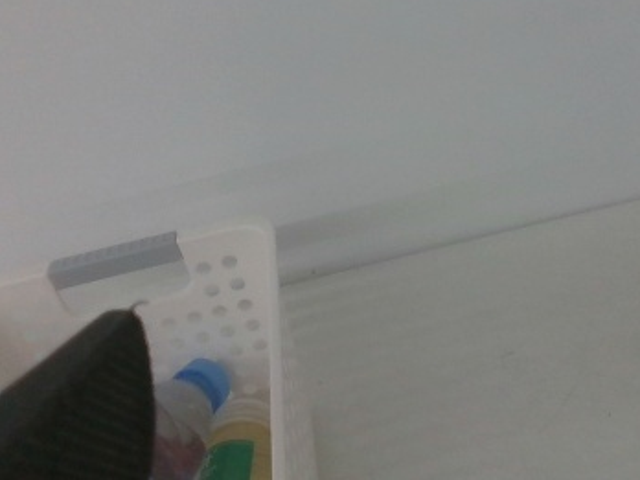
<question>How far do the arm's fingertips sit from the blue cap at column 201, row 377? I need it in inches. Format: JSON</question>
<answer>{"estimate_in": 15.3}</answer>
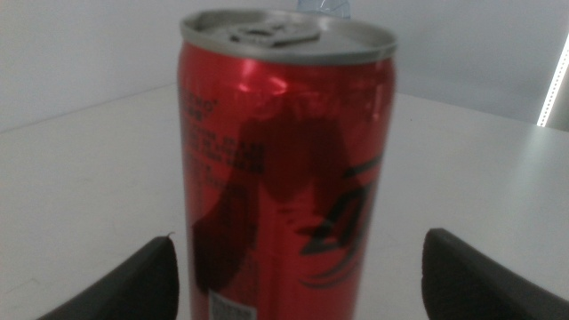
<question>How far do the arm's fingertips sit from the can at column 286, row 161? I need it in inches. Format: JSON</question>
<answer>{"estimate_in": 1.3}</answer>
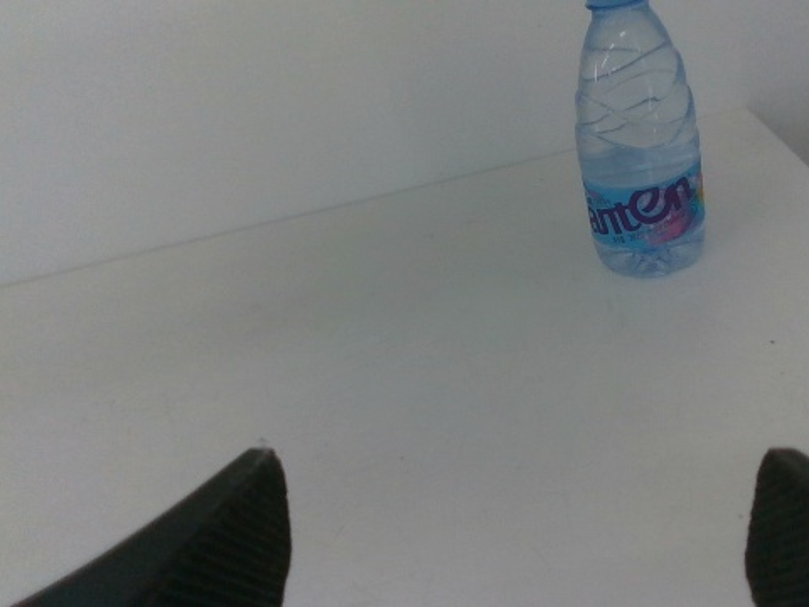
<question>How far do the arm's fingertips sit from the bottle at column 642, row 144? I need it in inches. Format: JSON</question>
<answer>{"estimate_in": 12.2}</answer>
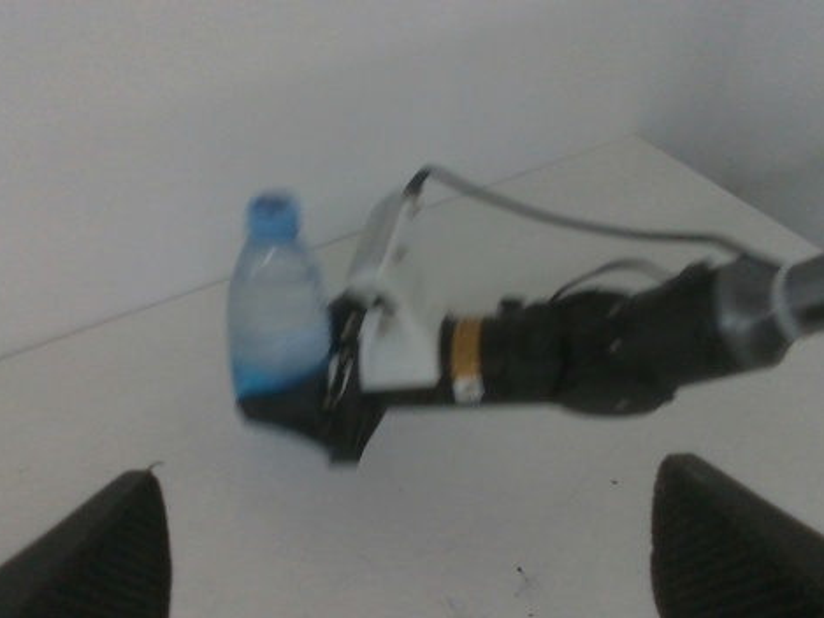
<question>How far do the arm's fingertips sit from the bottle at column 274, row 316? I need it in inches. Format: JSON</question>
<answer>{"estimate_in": 14.1}</answer>
